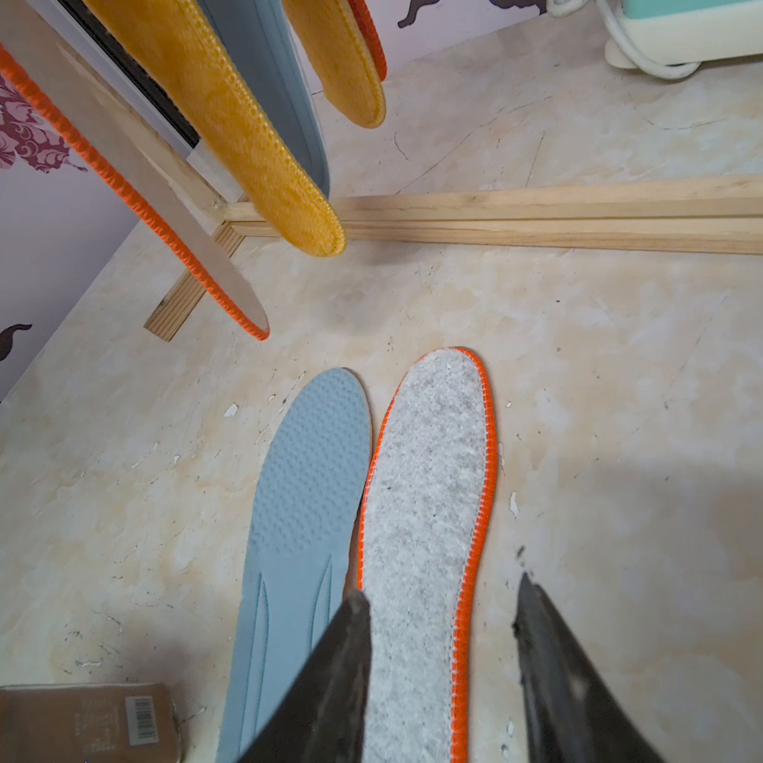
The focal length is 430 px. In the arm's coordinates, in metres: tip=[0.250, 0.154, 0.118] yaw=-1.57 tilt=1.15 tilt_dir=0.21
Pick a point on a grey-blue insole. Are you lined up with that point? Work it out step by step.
Grey-blue insole: at (315, 467)
Where the gripper would land if it went straight down: (550, 655)
Offset right in the image ≈ -0.132 m
Offset up in the image ≈ 0.095 m
Image right, in the arm's axes = (cos(yaw), sin(yaw)) = (cos(-1.57), sin(-1.57)) = (0.001, -1.000)
Image up, in the arm's axes = (-sin(yaw), cos(yaw)) = (1.000, 0.001)
Move = offset right * image right + offset up * image up = -0.132 * (0.001, -1.000) + 0.095 * (1.000, 0.001) = (0.095, 0.132) m
New position = tip + move = (0.250, 0.154) + (0.095, 0.132) = (0.345, 0.286) m
Distance to move = sqrt(0.095^2 + 0.132^2) = 0.163 m
Lined up (within 0.02 m)? 0.163 >= 0.02, so no
